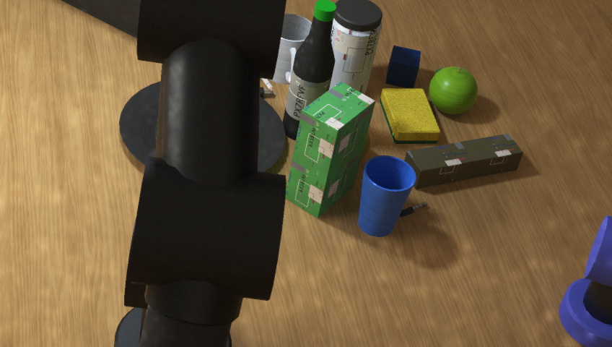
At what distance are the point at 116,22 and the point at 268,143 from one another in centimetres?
36.4

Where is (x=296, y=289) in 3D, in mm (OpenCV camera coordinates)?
(-12, 155, 1494)

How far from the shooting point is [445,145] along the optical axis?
170.9 centimetres

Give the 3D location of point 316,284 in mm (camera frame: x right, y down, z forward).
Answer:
(14, 149, 1506)

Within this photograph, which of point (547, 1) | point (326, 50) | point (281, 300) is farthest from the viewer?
point (547, 1)

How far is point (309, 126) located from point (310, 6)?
1.762ft

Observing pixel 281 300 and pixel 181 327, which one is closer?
pixel 181 327

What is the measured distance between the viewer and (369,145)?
1.675m

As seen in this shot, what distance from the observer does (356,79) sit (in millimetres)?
1786

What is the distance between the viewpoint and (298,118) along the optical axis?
66.67 inches

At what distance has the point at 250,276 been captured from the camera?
2.993 ft

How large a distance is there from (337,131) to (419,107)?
0.333 m

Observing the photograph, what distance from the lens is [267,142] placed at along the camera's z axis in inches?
66.54

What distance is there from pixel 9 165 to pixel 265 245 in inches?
30.87

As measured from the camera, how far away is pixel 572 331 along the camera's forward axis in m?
1.500

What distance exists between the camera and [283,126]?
5.625ft

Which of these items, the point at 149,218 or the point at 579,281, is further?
the point at 579,281
